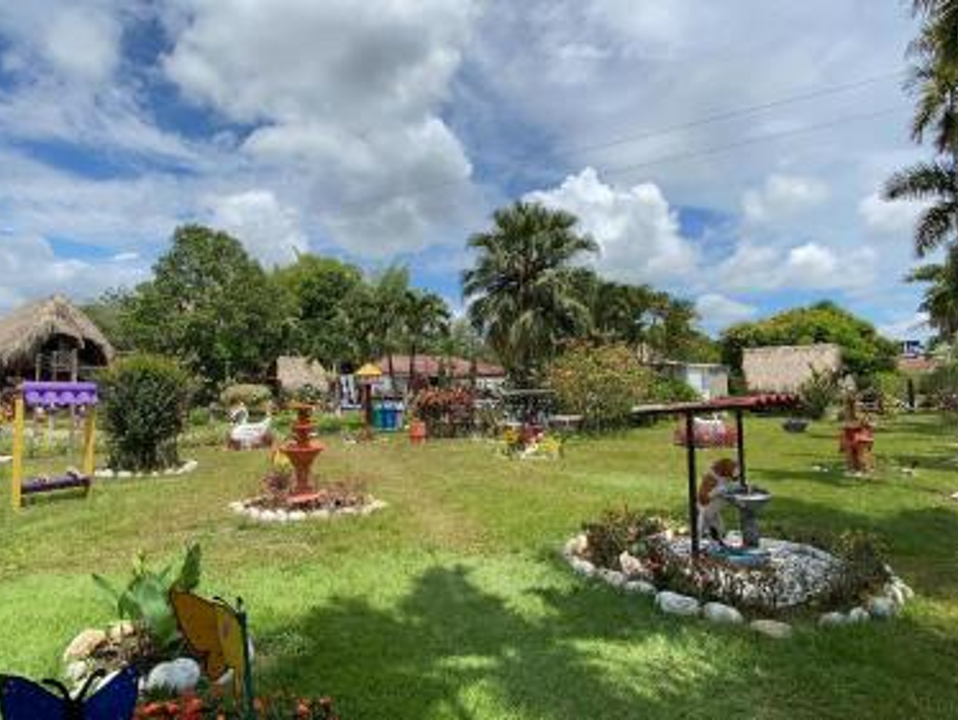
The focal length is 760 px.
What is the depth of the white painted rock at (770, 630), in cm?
605.1
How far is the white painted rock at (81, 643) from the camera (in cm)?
544.9
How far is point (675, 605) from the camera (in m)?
6.520
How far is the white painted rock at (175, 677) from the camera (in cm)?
484.4
